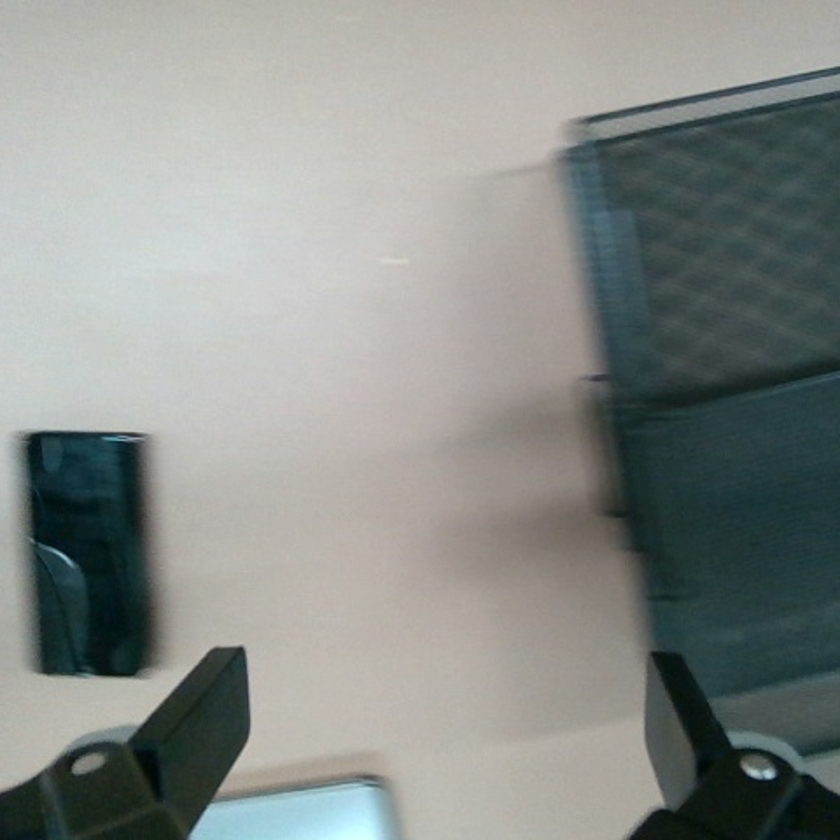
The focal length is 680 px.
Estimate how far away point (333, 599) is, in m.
0.44
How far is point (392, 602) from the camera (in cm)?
43.8
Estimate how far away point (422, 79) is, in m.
0.39
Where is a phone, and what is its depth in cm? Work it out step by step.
Pixel: (86, 517)
Opposite edges: (84, 432), (91, 673)
Size in the image = sqrt((91 - 84)**2 + (673 - 432)**2) = 241 px
Real size ~ 15.6 cm
Distance = focal length * real size / size in the image = 680 * 15.6 / 241 = 44.0 cm
